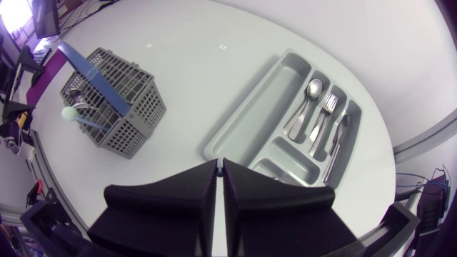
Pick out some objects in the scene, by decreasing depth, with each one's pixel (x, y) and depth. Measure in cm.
- metal spoon: [314, 88], 37.9 cm
- metal fork: [315, 135], 34.6 cm
- gray cutlery tray: [253, 137], 33.8 cm
- gray plastic cutlery basket: [123, 135], 23.0 cm

